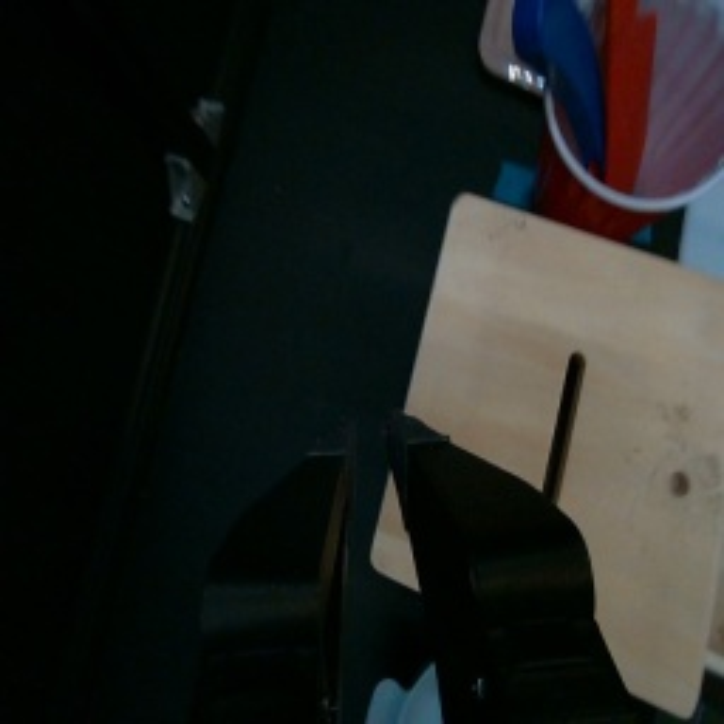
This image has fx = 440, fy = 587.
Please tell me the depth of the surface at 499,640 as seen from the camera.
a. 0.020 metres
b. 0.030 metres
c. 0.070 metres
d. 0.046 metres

c

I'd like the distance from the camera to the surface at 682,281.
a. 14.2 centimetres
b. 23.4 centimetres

b

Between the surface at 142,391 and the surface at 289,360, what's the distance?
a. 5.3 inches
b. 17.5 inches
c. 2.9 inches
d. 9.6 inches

a

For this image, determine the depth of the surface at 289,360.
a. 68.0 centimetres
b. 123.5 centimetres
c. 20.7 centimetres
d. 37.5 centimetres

d

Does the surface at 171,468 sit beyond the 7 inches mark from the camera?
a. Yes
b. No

a

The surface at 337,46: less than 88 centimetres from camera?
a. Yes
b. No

a

